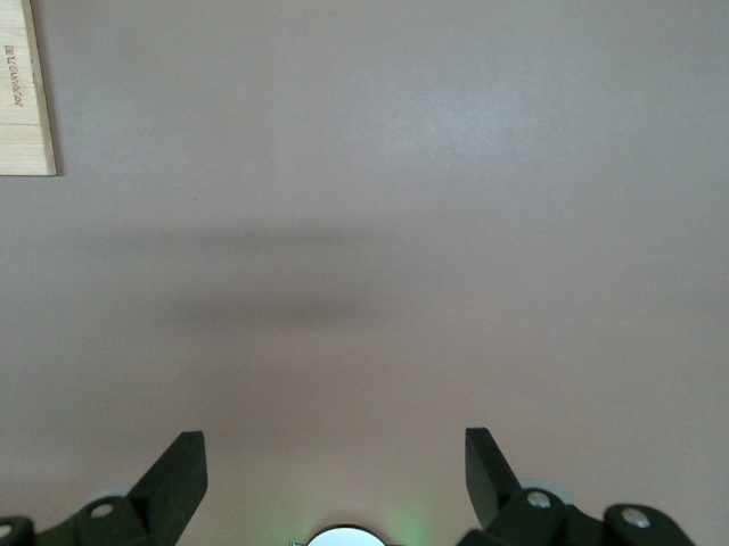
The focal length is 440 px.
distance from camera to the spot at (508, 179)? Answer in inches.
about 22.6 inches
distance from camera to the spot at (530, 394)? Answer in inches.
about 25.3 inches
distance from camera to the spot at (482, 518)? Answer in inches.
about 5.0 inches
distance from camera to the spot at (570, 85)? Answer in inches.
about 21.5 inches
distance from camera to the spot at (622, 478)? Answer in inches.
about 26.5 inches
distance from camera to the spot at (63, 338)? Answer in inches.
about 25.3 inches
